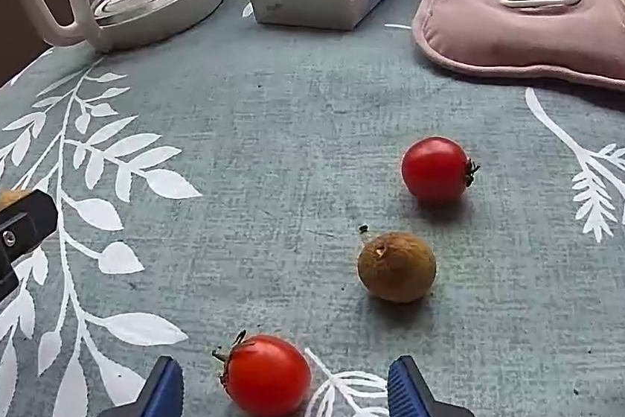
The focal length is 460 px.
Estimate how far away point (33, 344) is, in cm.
18.8
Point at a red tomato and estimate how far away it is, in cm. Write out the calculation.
Pixel: (437, 168)
Edges: (412, 145), (461, 194)
Size in pixels = sqrt((461 - 412)**2 + (194 - 145)**2) = 69 px
True size ~ 2.9 cm
Distance from the camera = focal length * true size / size in pixels = 460 * 2.9 / 69 = 19.3 cm
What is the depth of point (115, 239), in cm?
21.9
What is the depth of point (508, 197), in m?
0.185
